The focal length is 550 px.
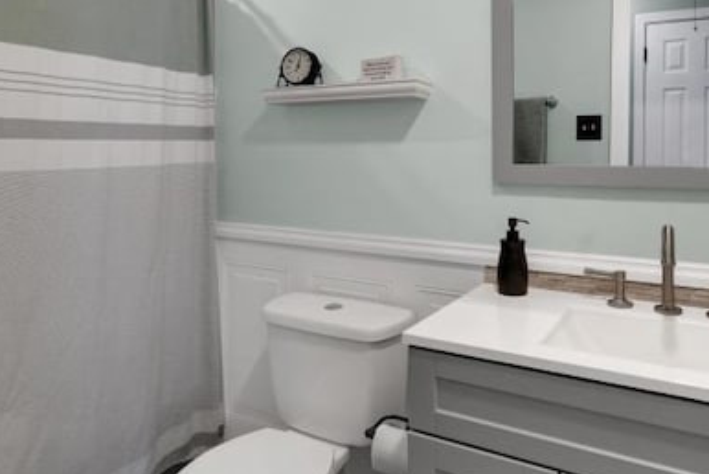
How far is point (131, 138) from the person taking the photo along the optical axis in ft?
6.18

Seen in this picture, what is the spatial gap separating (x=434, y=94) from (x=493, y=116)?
21cm

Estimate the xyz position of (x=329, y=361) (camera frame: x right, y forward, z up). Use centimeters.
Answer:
(-7, 164, -36)

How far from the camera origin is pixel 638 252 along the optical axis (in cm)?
139

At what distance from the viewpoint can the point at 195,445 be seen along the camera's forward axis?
7.28 ft

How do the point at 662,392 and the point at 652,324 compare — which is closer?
the point at 662,392

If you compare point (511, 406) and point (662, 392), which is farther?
point (511, 406)

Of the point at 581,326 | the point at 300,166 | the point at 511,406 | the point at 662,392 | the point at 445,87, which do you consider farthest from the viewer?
the point at 300,166

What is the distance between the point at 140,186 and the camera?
6.29 ft

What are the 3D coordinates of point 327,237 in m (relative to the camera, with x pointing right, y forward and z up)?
(-0.09, 1.92, 0.00)

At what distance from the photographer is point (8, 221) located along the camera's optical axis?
1588 mm

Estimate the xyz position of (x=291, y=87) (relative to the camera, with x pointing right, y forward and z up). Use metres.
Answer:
(-0.21, 1.85, 0.51)

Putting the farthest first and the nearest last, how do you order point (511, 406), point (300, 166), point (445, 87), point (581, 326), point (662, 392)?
point (300, 166)
point (445, 87)
point (581, 326)
point (511, 406)
point (662, 392)

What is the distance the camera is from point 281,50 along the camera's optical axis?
1976 millimetres

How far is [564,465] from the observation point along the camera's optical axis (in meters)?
1.05

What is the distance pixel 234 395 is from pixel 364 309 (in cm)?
87

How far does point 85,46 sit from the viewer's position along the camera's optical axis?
1.73 metres

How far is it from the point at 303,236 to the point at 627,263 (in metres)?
1.07

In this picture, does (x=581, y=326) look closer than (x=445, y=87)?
Yes

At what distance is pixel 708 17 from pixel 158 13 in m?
1.71

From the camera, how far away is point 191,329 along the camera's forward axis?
215 centimetres

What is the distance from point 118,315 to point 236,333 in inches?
18.8

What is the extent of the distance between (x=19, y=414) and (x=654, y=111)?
1.91m
